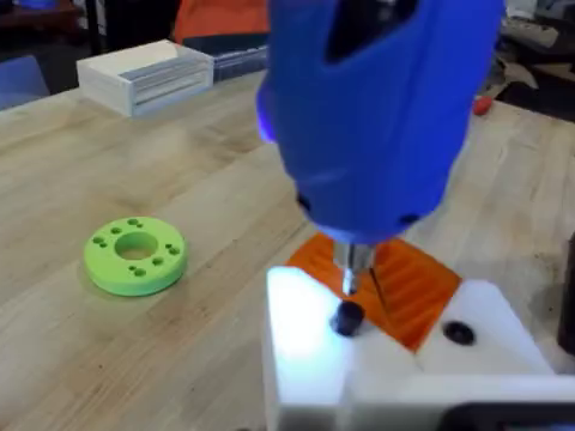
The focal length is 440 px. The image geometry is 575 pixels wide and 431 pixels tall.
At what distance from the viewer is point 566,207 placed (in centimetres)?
57.8

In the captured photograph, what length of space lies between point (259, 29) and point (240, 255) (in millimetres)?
569

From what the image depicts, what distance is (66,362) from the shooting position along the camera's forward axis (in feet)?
0.98

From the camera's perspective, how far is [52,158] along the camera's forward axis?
50.0 cm

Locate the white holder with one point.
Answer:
[312,347]

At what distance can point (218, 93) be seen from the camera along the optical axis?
2.371 ft

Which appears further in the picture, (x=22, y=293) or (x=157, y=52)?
(x=157, y=52)

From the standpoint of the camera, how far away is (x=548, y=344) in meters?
0.39

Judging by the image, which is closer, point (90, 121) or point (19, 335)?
point (19, 335)

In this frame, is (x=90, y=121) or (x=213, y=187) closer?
(x=213, y=187)

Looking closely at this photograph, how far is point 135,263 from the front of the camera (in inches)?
14.15

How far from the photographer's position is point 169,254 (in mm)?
374

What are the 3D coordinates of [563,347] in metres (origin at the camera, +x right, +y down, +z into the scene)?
(0.232, 0.112, 0.389)

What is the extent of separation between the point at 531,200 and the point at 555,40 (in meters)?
1.14

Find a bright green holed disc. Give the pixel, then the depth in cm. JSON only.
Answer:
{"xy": [137, 254], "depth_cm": 39.0}

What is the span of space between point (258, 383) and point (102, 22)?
118.88 inches

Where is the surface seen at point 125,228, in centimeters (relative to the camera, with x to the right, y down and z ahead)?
(-15.1, 1.2, 39.4)

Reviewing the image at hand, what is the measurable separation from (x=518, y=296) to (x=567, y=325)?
0.151 ft

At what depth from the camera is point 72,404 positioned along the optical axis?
0.905 ft
